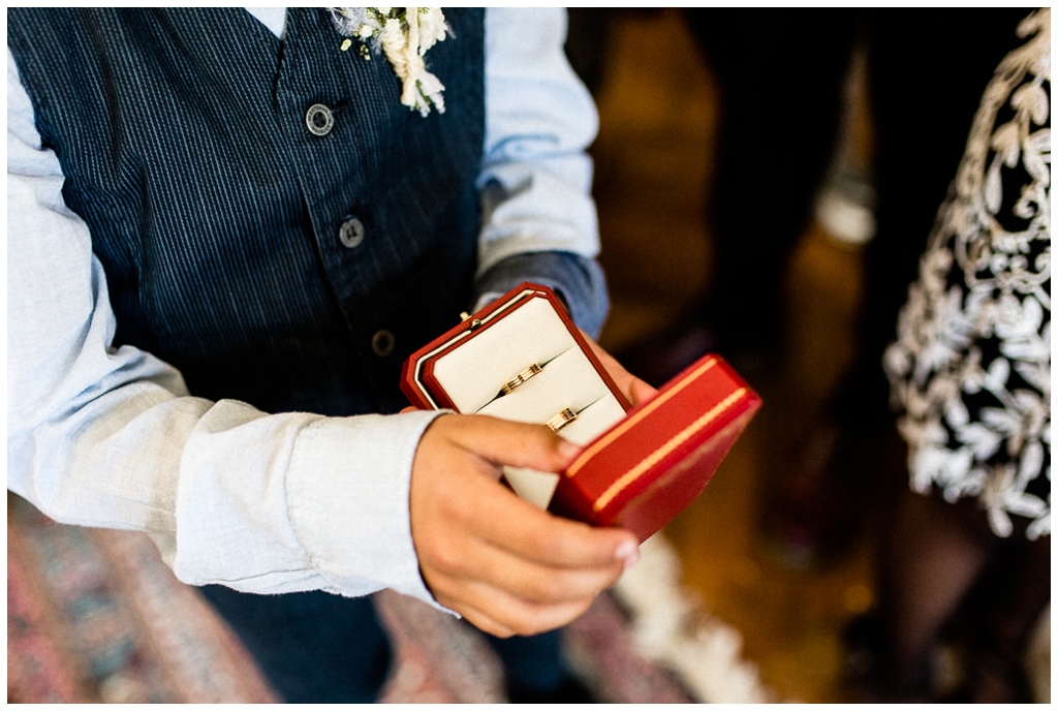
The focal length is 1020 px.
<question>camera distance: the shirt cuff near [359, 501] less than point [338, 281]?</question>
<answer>Yes.</answer>
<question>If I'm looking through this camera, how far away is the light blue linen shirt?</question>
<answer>40.9 cm.</answer>
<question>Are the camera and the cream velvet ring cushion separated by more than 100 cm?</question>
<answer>No.</answer>
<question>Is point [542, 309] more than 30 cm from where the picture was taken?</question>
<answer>Yes.</answer>
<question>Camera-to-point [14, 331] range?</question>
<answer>41.2 cm.</answer>
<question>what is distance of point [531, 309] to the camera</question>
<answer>45.8 cm.</answer>
